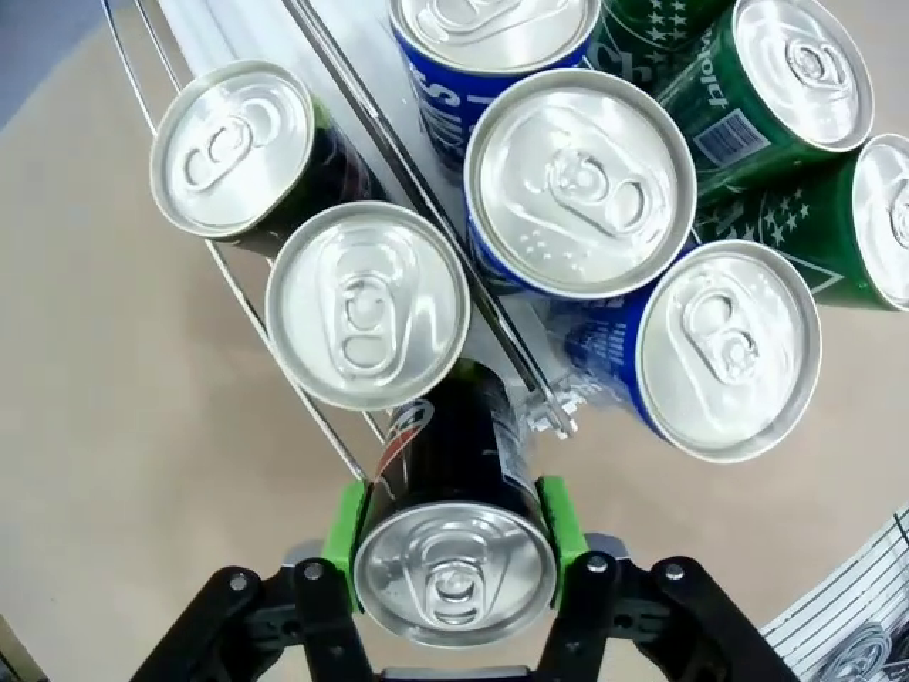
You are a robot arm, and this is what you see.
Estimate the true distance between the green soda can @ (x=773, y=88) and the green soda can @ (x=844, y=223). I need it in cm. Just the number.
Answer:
4.0
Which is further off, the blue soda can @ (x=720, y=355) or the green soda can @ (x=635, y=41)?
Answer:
green soda can
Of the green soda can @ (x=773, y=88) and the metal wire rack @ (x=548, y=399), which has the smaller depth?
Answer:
green soda can
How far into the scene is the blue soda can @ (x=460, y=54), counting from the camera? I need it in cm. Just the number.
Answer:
10.5
